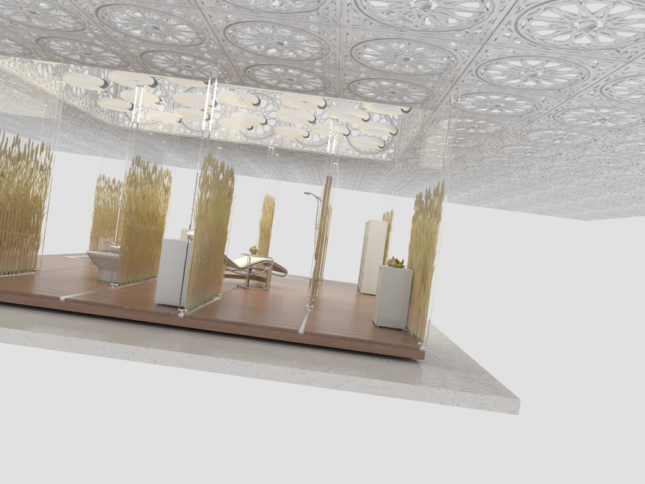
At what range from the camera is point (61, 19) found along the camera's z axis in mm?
5614

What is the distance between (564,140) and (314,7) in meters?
4.87

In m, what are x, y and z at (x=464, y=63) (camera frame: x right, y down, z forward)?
(1.36, -1.70, 5.33)

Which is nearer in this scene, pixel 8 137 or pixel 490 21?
pixel 490 21

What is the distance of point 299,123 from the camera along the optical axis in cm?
1022

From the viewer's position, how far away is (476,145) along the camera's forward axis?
9072 mm

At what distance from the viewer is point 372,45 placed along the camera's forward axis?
17.0 ft

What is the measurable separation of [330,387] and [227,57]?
370 cm

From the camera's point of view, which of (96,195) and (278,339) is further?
(96,195)

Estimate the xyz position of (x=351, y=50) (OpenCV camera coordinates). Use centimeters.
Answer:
(28, -184, 537)

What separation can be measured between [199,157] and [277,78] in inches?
62.4

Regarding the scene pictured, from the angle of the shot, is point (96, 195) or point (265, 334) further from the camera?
point (96, 195)

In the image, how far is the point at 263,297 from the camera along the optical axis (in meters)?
8.21

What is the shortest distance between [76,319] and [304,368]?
2.48 metres

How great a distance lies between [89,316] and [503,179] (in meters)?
9.34

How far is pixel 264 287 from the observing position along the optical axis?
973cm

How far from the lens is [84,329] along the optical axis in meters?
5.19

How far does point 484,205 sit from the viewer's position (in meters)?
18.6

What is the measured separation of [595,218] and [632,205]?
4645mm

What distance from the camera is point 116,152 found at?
12.6 metres

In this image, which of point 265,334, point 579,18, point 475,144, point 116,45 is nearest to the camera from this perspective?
point 579,18

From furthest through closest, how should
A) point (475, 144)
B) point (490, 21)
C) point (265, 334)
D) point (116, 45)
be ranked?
1. point (475, 144)
2. point (116, 45)
3. point (265, 334)
4. point (490, 21)

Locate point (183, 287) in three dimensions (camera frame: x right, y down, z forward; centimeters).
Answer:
(-145, 47, 582)
